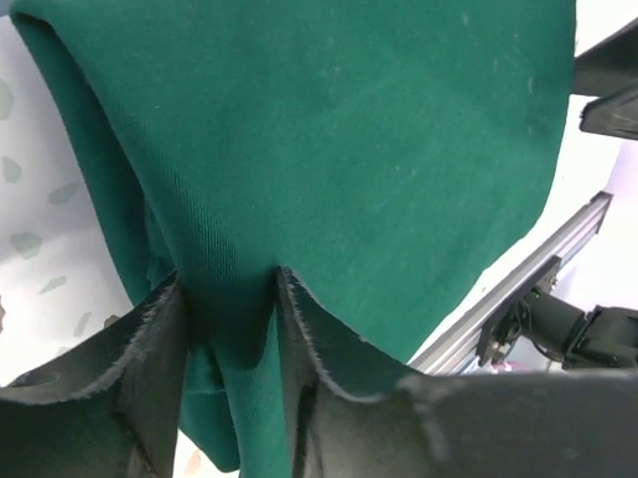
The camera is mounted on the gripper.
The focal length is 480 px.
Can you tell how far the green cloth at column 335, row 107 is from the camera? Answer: 15.4 centimetres.
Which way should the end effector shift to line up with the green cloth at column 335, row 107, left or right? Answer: Right.
